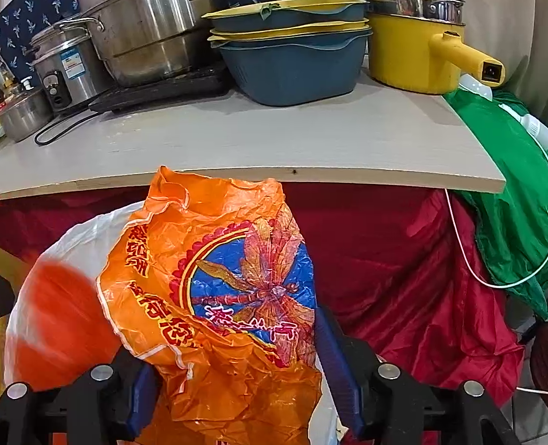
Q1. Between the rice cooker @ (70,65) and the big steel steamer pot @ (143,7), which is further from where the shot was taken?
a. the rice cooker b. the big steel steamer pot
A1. a. the rice cooker

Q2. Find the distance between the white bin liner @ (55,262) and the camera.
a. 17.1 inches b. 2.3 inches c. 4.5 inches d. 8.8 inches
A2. d. 8.8 inches

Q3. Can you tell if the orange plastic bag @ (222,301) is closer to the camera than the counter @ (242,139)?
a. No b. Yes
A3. b. Yes

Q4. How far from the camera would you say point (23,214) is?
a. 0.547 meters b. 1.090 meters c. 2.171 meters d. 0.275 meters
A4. a. 0.547 meters

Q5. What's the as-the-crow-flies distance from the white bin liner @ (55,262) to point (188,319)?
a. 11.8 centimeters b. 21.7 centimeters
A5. b. 21.7 centimeters

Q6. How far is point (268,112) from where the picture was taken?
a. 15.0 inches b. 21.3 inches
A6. a. 15.0 inches

